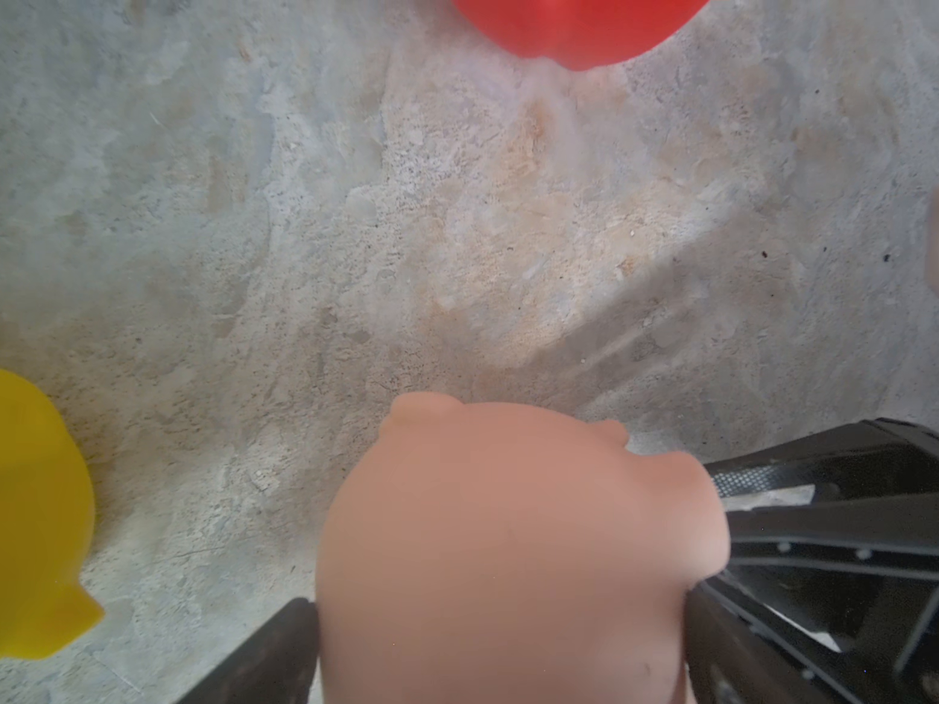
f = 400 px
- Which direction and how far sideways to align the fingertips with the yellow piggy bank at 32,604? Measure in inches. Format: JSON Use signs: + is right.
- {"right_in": -4.8}
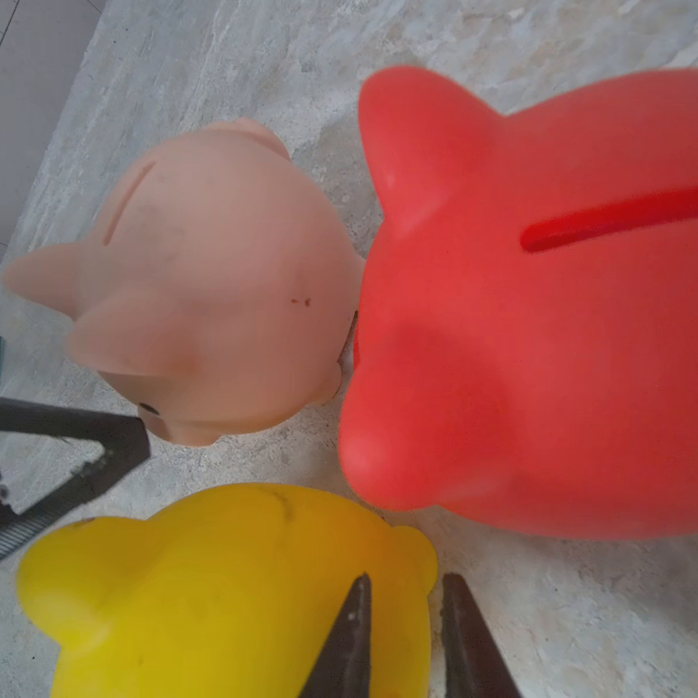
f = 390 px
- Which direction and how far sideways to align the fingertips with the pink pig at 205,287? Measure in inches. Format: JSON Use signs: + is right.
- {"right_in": -2.6}
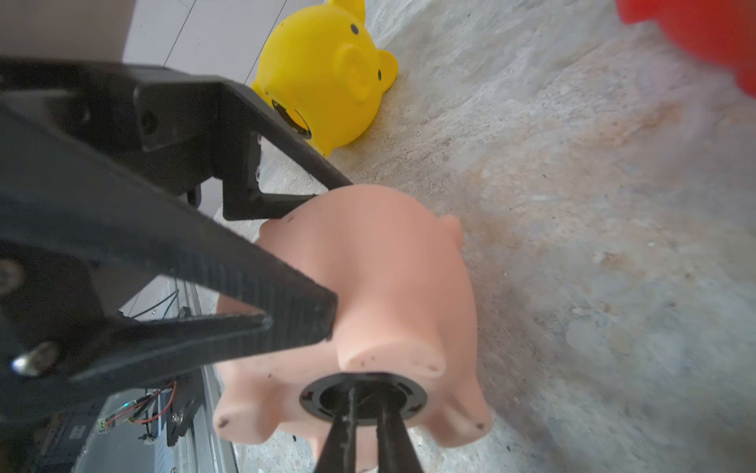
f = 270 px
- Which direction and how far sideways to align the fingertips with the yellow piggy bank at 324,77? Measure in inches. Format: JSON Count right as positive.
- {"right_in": -1.4}
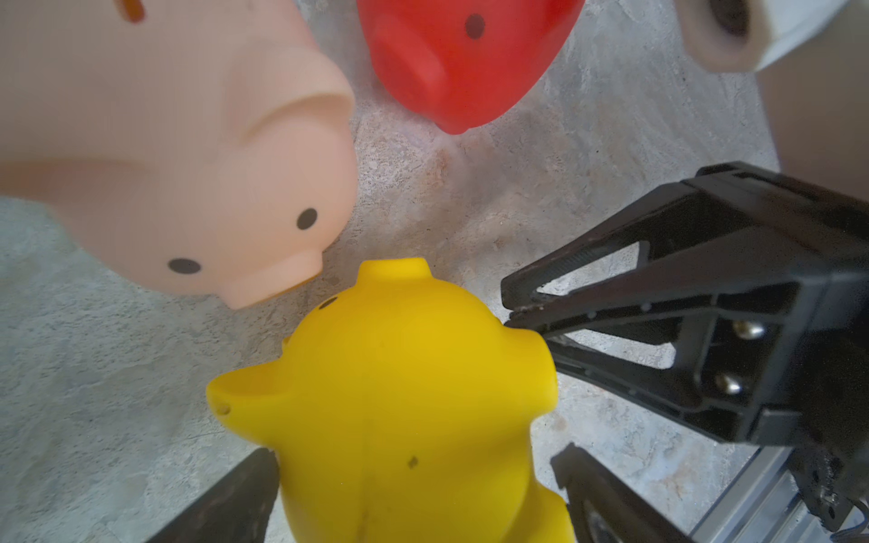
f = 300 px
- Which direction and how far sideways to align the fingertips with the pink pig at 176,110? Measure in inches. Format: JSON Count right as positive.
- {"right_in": -2.3}
